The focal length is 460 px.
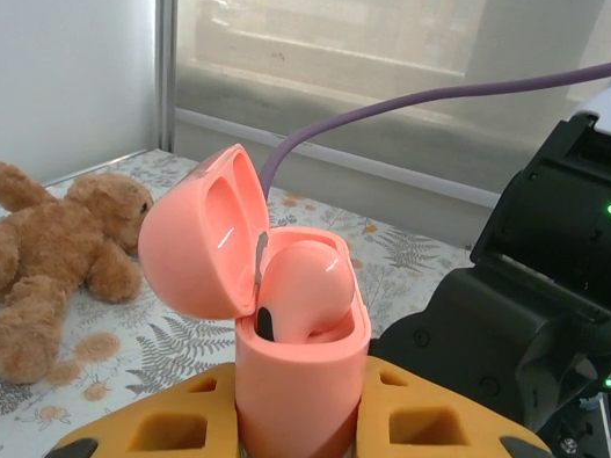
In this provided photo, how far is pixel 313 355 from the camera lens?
0.07 metres

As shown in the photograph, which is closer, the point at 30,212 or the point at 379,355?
the point at 379,355

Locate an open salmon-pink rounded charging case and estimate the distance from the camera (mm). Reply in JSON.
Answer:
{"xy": [302, 373], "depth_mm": 68}

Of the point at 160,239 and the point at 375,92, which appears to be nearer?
the point at 160,239

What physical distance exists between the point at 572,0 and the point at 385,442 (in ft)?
2.59

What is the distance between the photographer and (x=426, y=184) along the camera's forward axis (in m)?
0.84

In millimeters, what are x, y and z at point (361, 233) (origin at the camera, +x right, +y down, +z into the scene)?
(88, 7, 733)

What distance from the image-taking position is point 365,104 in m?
0.84

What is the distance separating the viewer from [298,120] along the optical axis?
0.90 metres

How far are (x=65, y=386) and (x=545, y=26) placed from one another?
0.78 metres

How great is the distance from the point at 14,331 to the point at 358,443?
0.39m

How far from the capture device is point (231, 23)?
882 millimetres

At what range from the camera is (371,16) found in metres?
0.78

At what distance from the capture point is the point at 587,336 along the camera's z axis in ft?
0.58

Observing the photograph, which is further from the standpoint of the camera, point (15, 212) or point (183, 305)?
point (15, 212)

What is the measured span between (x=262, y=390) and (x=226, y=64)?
3.074 feet

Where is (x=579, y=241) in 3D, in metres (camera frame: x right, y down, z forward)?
(0.118, 0.005, 0.201)

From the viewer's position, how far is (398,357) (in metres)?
0.17
